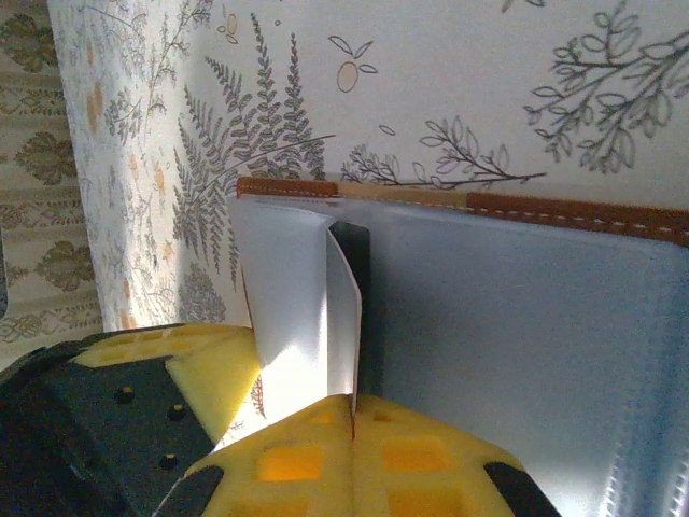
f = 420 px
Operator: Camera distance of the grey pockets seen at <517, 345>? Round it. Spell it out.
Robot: Three inches
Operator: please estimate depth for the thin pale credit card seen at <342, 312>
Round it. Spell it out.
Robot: Four inches
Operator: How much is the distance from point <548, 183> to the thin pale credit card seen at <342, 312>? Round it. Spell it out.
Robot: Two inches
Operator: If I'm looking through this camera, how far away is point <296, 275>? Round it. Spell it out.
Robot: Five inches
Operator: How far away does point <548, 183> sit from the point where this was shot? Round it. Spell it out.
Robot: Three inches
